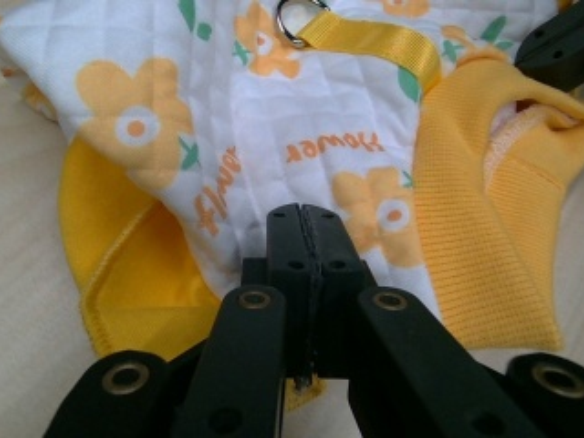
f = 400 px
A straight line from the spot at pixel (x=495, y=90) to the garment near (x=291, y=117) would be 6.5 centimeters long.
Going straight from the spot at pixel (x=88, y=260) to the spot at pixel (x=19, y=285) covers 3.2 centimeters.
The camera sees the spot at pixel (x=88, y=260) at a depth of 8.9 centimeters.
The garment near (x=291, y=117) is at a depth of 10.8 centimeters.
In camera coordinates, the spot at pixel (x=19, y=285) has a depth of 10.3 centimeters.
